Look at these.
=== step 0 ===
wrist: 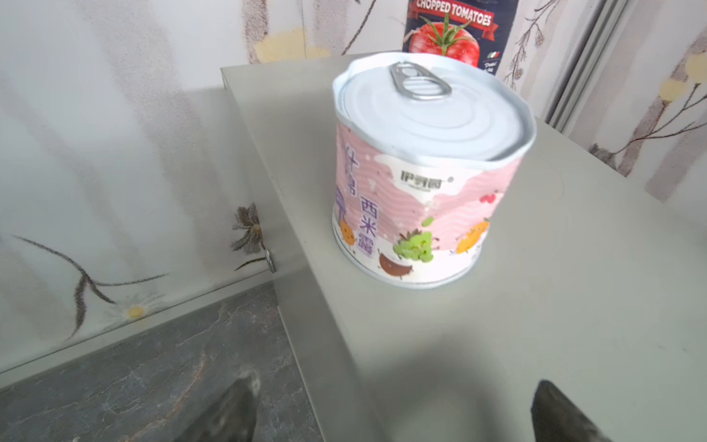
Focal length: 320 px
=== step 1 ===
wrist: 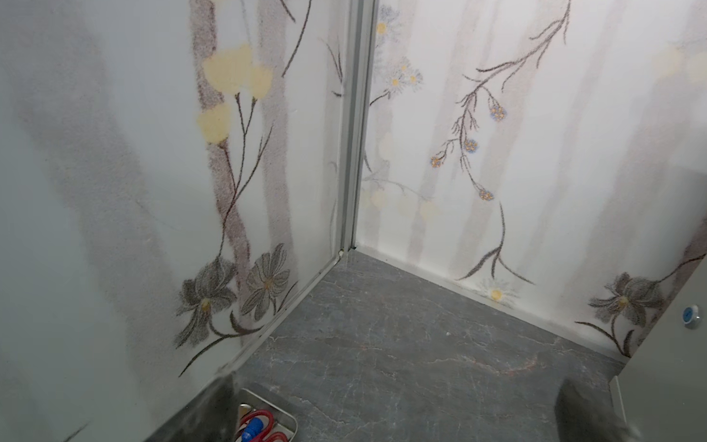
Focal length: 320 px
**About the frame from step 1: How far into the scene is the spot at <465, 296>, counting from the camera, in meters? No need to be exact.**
about 0.56m

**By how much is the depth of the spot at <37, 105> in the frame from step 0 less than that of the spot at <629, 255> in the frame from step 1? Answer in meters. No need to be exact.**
0.12m

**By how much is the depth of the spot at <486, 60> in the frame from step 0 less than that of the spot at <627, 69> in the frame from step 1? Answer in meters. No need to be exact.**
0.16m

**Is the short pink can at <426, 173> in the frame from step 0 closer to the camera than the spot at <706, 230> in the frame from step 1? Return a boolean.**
true

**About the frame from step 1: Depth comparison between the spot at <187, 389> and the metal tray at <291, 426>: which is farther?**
the spot at <187, 389>

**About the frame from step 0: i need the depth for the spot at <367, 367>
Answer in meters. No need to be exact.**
about 0.11m

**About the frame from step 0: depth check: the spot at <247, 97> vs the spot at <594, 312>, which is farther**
the spot at <247, 97>

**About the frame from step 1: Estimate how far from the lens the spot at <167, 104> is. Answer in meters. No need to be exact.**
about 0.30m

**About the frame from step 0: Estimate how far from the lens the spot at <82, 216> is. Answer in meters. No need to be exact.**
about 0.41m

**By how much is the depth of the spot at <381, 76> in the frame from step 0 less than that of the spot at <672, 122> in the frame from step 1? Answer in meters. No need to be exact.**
0.23m

